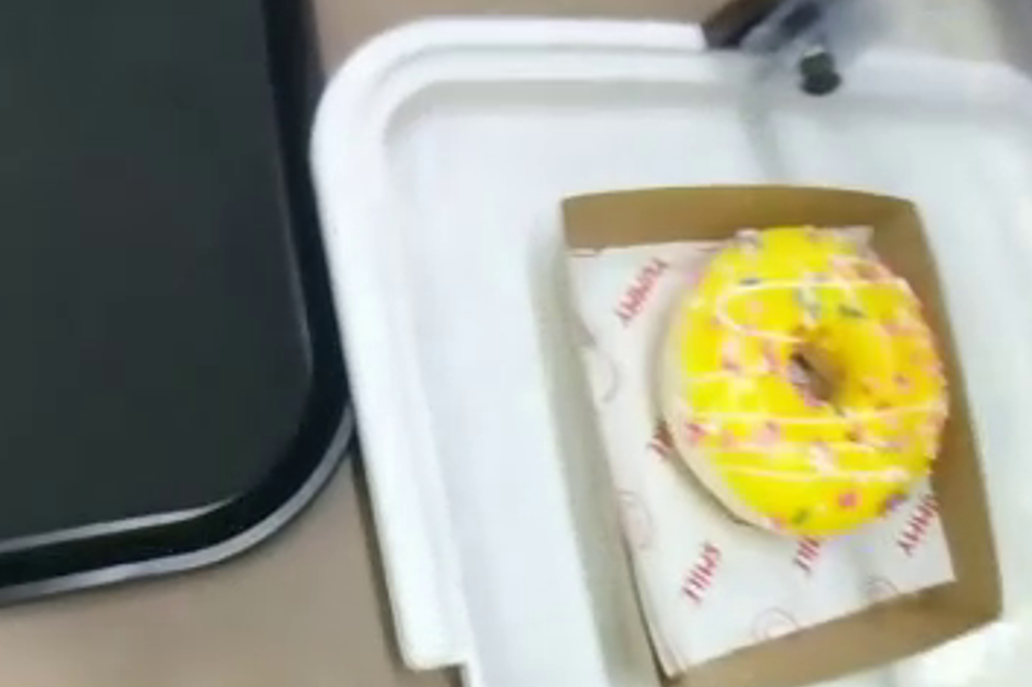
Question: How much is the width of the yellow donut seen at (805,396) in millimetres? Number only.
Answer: 89

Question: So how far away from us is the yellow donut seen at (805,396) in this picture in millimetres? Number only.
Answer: 302

